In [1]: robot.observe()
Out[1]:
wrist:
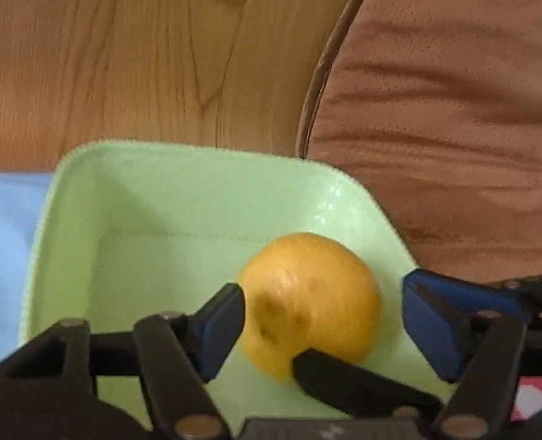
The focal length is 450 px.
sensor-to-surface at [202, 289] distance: 23.3 cm
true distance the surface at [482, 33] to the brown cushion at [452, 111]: 8.1 cm
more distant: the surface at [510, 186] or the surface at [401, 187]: the surface at [510, 186]
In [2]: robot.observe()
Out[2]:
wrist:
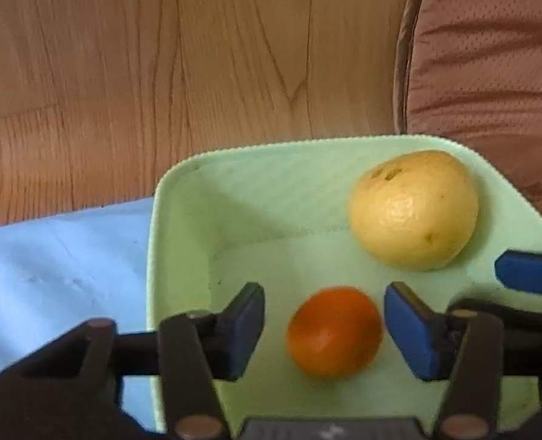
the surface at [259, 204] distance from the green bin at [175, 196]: 4.9 cm
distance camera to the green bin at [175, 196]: 21.1 cm
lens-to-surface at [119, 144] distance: 29.7 cm
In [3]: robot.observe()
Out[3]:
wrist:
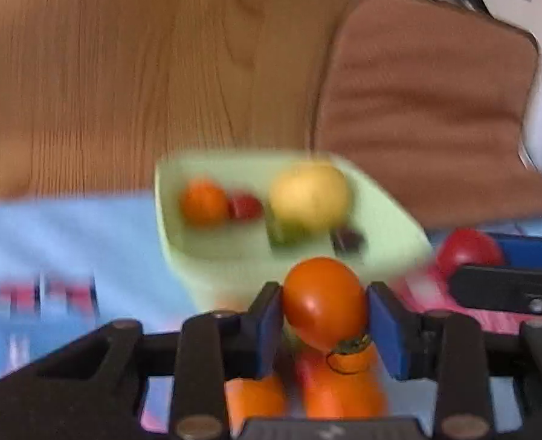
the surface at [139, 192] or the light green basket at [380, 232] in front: the light green basket at [380, 232]
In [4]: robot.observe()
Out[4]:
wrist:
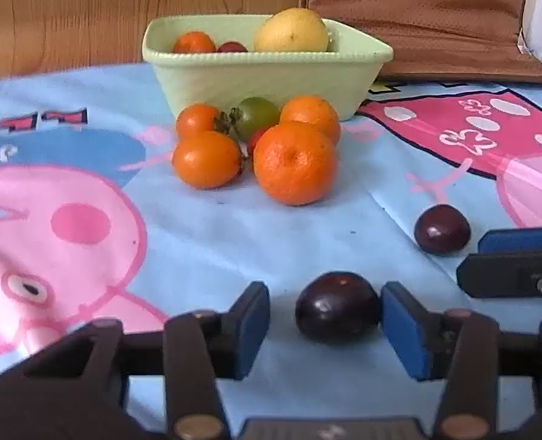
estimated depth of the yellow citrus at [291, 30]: 34.7 cm
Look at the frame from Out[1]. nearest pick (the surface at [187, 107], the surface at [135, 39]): the surface at [135, 39]
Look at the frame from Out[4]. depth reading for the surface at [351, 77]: 28.3 cm
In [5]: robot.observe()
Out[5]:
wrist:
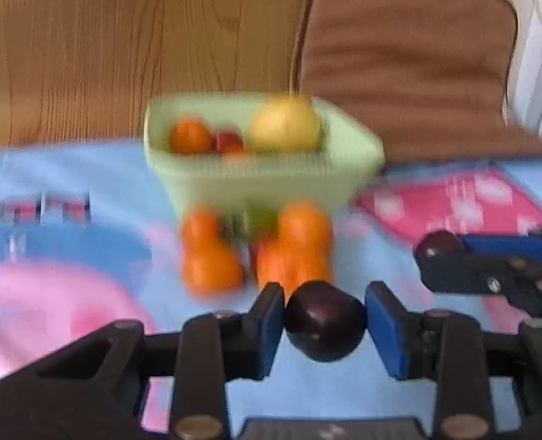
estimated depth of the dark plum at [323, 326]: 14.2 cm
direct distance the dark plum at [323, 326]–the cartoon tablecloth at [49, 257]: 20.4 cm
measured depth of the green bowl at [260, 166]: 28.2 cm
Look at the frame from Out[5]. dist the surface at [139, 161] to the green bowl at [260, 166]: 16.7 cm
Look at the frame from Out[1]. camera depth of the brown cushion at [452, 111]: 38.6 cm
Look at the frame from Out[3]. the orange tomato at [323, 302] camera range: 14.3 cm
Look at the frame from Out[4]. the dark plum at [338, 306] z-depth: 14.7 cm
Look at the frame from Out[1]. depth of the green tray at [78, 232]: 20.6 cm
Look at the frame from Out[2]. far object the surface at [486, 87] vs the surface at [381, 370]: the surface at [486, 87]
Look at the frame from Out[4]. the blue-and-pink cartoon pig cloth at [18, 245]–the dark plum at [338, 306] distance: 14.9 cm
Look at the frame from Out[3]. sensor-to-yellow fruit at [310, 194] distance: 34.4 cm
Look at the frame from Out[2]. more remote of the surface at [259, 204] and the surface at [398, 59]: the surface at [398, 59]
